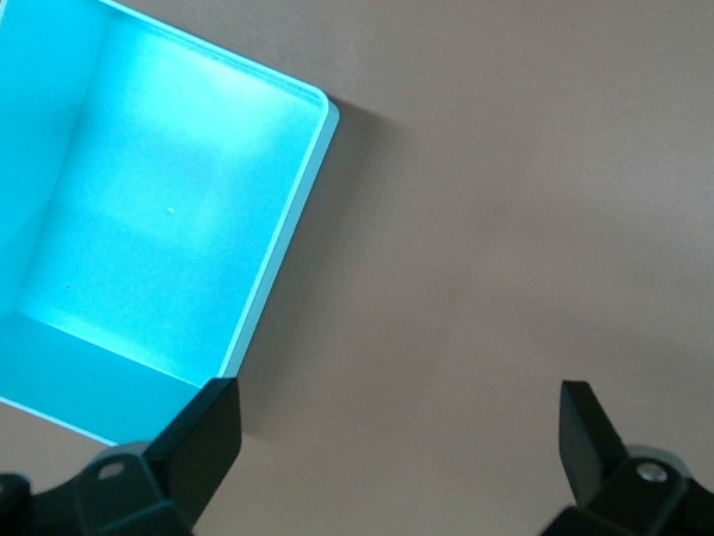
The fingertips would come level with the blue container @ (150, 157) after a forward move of 336 mm.
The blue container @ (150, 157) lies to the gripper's left.
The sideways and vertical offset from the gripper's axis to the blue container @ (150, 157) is 248 mm to the left and 76 mm up.
